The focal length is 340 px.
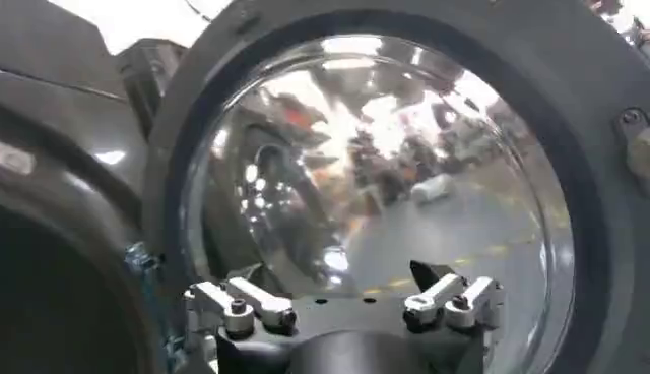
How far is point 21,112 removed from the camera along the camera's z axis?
1.176 ft

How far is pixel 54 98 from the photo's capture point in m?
0.408

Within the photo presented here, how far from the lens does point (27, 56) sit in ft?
1.322

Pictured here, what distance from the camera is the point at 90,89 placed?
0.472m

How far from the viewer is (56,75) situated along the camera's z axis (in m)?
0.426

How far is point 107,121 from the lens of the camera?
46.7 centimetres

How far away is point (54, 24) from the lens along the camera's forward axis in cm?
46.5

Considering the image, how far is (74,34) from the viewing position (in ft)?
1.618

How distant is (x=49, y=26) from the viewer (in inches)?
17.91
